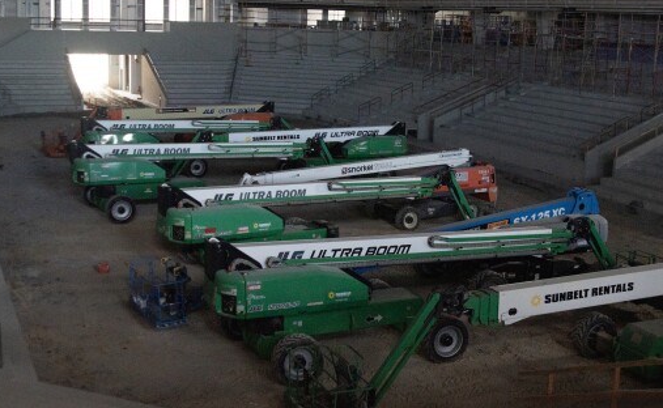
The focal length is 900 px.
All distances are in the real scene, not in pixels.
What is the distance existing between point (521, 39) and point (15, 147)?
69.0 ft

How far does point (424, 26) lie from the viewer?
42.1m

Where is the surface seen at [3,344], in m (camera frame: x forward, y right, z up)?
(12.33, -4.42, -1.89)

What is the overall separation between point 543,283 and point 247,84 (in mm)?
32254

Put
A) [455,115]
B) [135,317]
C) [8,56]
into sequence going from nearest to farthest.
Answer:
[135,317], [455,115], [8,56]

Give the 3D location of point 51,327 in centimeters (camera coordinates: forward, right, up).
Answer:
(1378, -423, -186)

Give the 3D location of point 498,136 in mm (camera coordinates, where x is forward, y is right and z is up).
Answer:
(30047, 5645, 2272)

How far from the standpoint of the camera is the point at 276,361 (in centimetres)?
1188

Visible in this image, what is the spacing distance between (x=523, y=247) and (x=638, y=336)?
10.7 ft

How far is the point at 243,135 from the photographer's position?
24.8 meters

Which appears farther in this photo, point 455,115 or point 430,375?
point 455,115

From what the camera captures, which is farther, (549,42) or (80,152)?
(549,42)

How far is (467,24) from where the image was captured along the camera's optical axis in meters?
40.7

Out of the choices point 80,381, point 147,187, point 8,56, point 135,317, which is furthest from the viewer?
point 8,56

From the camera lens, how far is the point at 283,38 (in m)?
45.7

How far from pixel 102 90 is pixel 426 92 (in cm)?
2240

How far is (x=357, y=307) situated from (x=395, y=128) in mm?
14681

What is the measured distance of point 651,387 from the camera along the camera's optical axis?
39.3 feet

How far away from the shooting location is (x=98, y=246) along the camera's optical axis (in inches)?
730

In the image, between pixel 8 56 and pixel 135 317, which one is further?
pixel 8 56

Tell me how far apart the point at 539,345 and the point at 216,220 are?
6.21 meters

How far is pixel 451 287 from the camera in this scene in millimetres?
15985

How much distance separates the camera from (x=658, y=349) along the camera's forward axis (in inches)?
456
